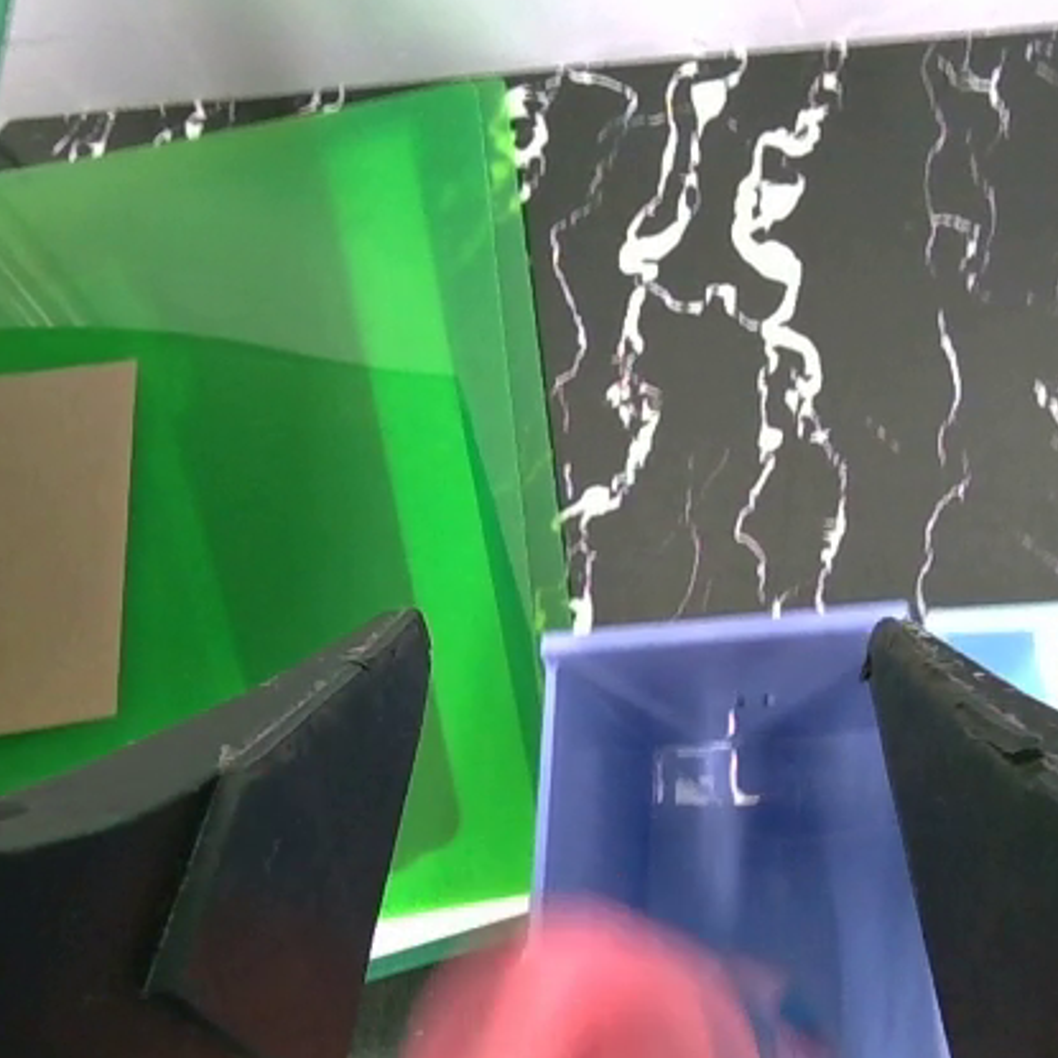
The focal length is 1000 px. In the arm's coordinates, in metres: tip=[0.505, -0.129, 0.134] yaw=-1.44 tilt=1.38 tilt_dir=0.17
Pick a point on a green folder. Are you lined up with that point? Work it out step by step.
Green folder: pixel (223, 536)
Where the gripper would land, going straight down: (745, 821)
Gap right in the picture ≈ -0.166 m
Gap up in the picture ≈ 0.095 m
Picture right, in the arm's axes = (cos(yaw), sin(yaw)) = (cos(-1.44), sin(-1.44)) = (0.130, -0.991)
Picture up, in the arm's axes = (-sin(yaw), cos(yaw)) = (0.991, 0.130)
Move = gap right × picture right + gap up × picture up = -0.166 × (0.130, -0.991) + 0.095 × (0.991, 0.130) = (0.073, 0.177) m
Target = tip + move = (0.505, -0.129) + (0.073, 0.177) = (0.578, 0.048) m
Length of the move = √(0.073² + 0.177²) = 0.191 m
Lined up (within 0.02 m)? 0.191 ≥ 0.02, so no
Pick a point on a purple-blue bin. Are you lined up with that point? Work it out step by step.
Purple-blue bin: pixel (725, 638)
Where the gripper would land, going straight down: (745, 821)
Gap right in the picture ≈ 0.006 m, after correcting for the viewing angle (in raw pixels, the point is left of the landing spot)
Gap up in the picture ≈ 0.017 m
Picture right, in the arm's axes = (cos(yaw), sin(yaw)) = (cos(-1.44), sin(-1.44)) = (0.130, -0.991)
Picture up, in the arm's axes = (-sin(yaw), cos(yaw)) = (0.991, 0.130)
Move = gap right × picture right + gap up × picture up = 0.006 × (0.130, -0.991) + 0.017 × (0.991, 0.130) = (0.018, -0.004) m
Target = tip + move = (0.505, -0.129) + (0.018, -0.004) = (0.523, -0.133) m
Length of the move = √(0.018² + (-0.004)²) = 0.018 m
Lined up (within 0.02 m)? 0.018 < 0.02, so yes
